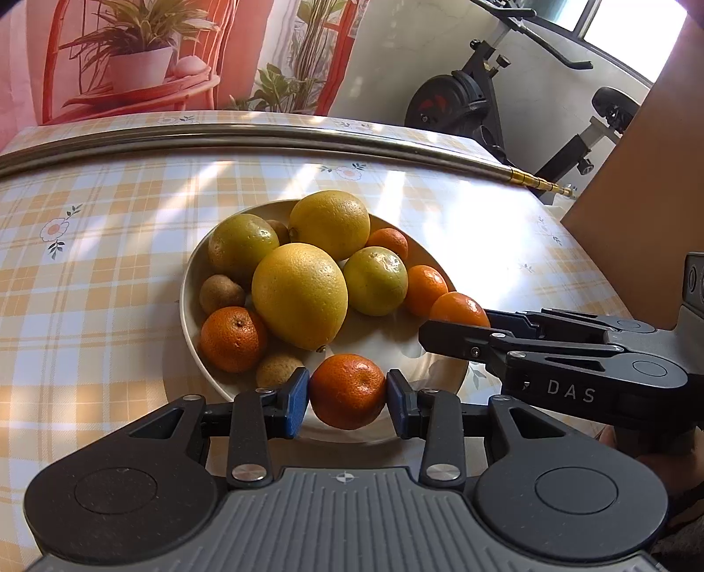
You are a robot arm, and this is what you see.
Query: Tell me which of the white bowl at pixel 189,304 and the tangerine at pixel 348,390 sits nearer to the lens.
Result: tangerine
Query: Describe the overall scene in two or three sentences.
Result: A round, pale dish of assorted fruit sits on a table with a checked, flowered covering, and a black gripper reaches in from the bottom of the view. A second black gripper comes in from the right, and a metal rod lies across the table behind the dish. In the background are a picture of potted plants and a piece of exercise equipment.
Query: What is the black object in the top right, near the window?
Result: An exercise bike
Query: Tell which is farther away: the exercise bike at pixel 484,97 or point 374,553.
Result: exercise bike at pixel 484,97
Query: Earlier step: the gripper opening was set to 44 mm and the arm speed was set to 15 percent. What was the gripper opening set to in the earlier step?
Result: 44 mm
Query: Report the depth value at point 149,359. Give it in millimeters.
Result: 172
Query: Range to the metal rod at pixel 264,141? Give it in millimeters.
Result: 339
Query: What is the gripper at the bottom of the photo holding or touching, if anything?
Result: It has an orange citrus fruit between its jaws.
